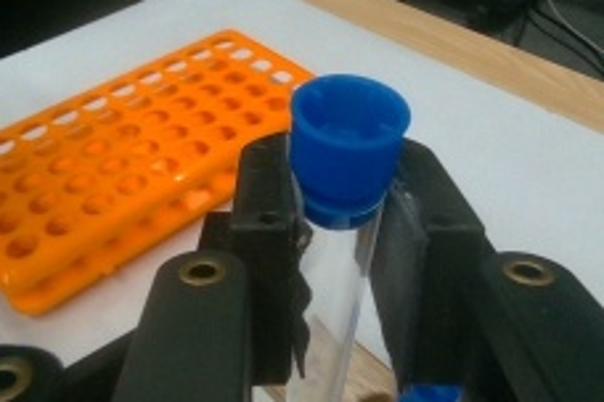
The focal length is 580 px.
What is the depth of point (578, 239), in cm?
34.8
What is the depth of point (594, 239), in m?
0.347
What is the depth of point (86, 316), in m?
0.325
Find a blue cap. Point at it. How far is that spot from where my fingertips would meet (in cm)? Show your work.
Where the fingertips would meet: at (319, 186), depth ≈ 11.2 cm
Blue cap: at (348, 146), depth ≈ 6.6 cm
Forward = object depth - fingertip depth = 6.6 - 11.2 = -4.6 cm
Right of the fingertips ≈ 0.0 cm
Down from the fingertips ≈ -0.7 cm
Straight-line distance = √(forward² + right² + down²) = √((-4.6)² + 0.0² + (-0.7)²) = 4.7 cm
